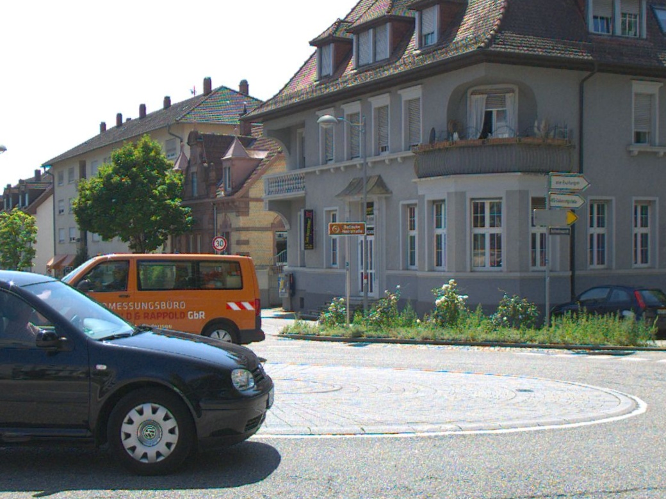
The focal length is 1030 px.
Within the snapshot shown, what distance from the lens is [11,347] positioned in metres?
8.45

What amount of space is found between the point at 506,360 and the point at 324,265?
71.1 feet

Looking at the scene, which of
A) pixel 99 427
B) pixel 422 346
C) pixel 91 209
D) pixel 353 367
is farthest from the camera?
pixel 91 209

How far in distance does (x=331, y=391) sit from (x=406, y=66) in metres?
24.0

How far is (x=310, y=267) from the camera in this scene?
141 feet

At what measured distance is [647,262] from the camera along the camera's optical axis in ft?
120

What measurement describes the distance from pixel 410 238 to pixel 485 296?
505 cm

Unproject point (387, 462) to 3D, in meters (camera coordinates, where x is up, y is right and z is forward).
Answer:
(-1.57, 0.42, 7.98)

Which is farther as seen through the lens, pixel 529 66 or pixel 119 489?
pixel 529 66

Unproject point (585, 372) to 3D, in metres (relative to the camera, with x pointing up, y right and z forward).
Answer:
(-1.97, 4.23, 17.60)

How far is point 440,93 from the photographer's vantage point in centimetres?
3481

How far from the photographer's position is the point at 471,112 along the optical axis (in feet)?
114

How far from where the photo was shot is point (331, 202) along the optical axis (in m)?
41.4

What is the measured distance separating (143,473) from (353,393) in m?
6.17

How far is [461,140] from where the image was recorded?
107 ft

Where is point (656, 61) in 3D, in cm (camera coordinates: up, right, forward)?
(603, 1082, 3568)

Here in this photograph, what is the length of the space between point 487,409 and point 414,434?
2.36m

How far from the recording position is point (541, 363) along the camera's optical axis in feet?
64.6

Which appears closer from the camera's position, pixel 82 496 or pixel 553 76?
pixel 82 496

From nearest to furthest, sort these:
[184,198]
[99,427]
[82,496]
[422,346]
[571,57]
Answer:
[82,496] → [99,427] → [422,346] → [571,57] → [184,198]

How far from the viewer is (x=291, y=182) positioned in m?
44.5

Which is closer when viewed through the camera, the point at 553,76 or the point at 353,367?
the point at 353,367

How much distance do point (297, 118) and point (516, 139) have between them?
533 inches
